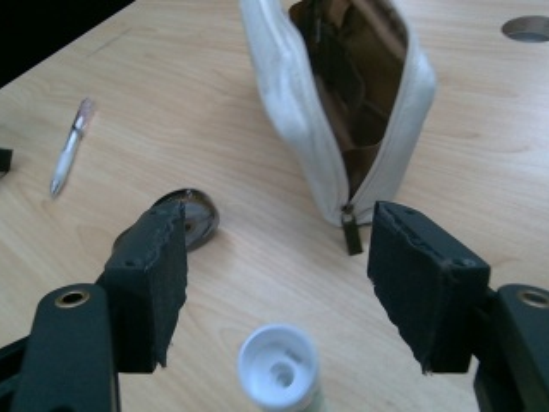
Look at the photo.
distance from the surface at <241, 337> to the surface at <410, 103>? Answer in cm. Answer in a sentence. In the real scene, the surface at <241, 337> and the surface at <410, 103> are separated by 15.8cm, point to point.
Could you check which is nearer to the camera, the surface at <31, 277> or the surface at <241, 337>? Answer in a sentence. Out of the surface at <31, 277> and the surface at <241, 337>, closest to the camera is the surface at <241, 337>.
What's the distance from my viewpoint to the surface at <12, 272>? Answer in cm. Answer in a sentence. The picture puts the surface at <12, 272> at a depth of 27.6cm.
nearer the camera? the surface at <410, 103> or the surface at <57, 59>
Answer in a sentence. Between the surface at <410, 103> and the surface at <57, 59>, the one closer to the camera is the surface at <410, 103>.
Check: the surface at <249, 359> nearer than 29cm to camera? Yes or no? Yes.
Q: distance between the surface at <57, 59> and the surface at <249, 359>? Answer in cm. Answer in a sentence. As the crow flies, the surface at <57, 59> to the surface at <249, 359> is 55.4cm.
